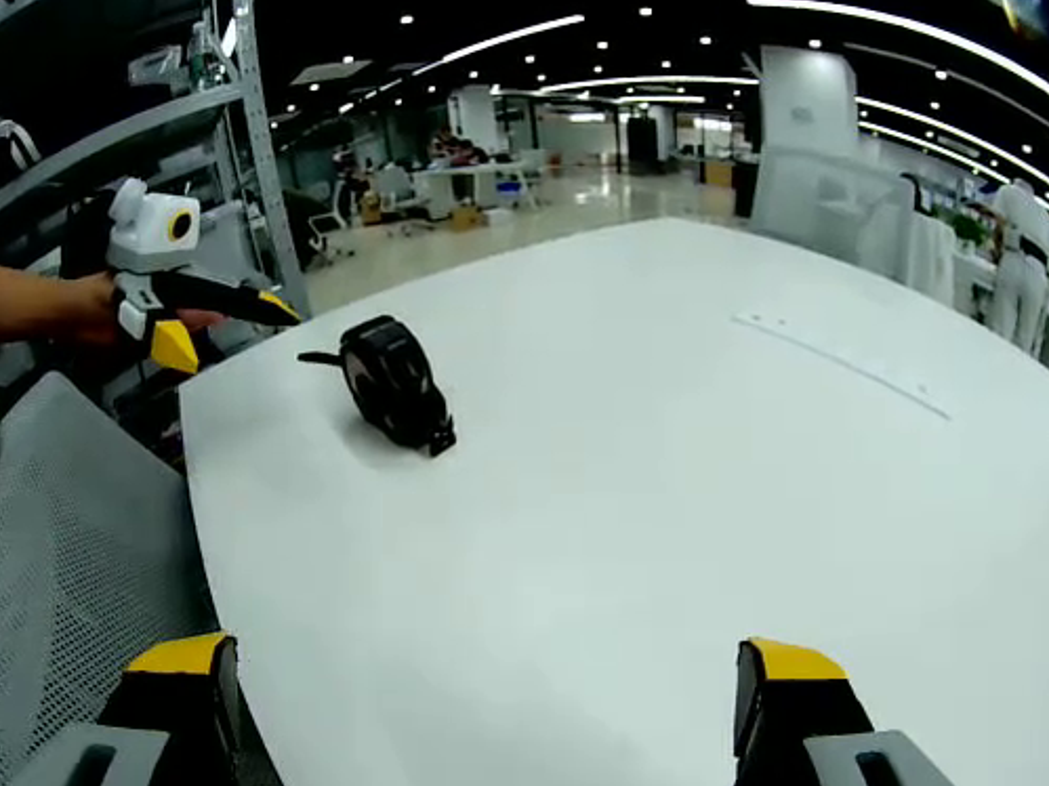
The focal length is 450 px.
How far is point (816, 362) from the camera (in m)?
0.353
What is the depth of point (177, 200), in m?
0.266
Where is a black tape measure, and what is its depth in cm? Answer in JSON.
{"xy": [387, 373], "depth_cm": 31.4}
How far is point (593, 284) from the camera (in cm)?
58.5
